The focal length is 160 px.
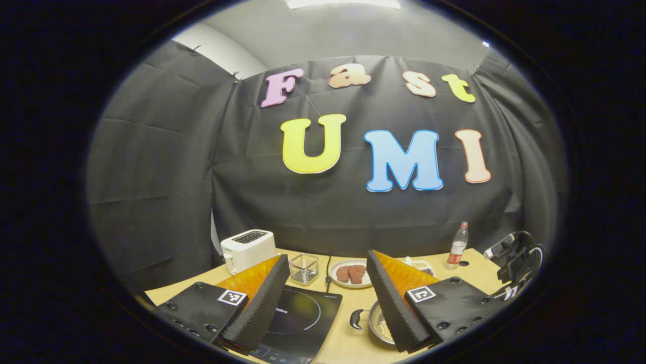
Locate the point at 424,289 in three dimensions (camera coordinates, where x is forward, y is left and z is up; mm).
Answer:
(59, -59, -70)

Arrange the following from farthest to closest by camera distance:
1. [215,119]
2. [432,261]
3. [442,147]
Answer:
[215,119]
[442,147]
[432,261]

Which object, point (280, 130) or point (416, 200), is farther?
point (280, 130)

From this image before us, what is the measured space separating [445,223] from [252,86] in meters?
1.60

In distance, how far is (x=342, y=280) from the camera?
0.49 m

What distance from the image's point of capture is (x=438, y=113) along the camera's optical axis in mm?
612

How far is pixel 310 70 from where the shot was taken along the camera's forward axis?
0.85 m

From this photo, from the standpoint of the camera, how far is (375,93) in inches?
28.41

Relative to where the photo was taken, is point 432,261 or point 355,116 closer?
point 432,261

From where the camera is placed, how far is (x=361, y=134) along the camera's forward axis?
0.73 metres

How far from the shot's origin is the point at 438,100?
61.1cm

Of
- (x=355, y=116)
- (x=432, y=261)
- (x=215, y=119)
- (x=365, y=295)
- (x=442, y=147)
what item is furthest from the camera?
(x=215, y=119)

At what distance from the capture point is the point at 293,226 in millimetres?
793

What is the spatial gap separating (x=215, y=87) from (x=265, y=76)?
0.41 meters

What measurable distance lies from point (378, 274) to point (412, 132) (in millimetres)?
769

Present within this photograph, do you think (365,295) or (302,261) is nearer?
(365,295)

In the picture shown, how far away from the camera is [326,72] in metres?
0.81

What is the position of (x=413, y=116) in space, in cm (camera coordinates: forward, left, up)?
(66.0, -45.9, 38.5)

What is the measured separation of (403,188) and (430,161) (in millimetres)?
202

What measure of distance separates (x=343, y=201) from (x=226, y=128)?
98.4 cm

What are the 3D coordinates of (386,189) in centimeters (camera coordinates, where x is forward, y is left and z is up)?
(68.1, -28.5, -3.0)

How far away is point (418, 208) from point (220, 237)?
1.26 metres

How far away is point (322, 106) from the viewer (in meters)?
0.80
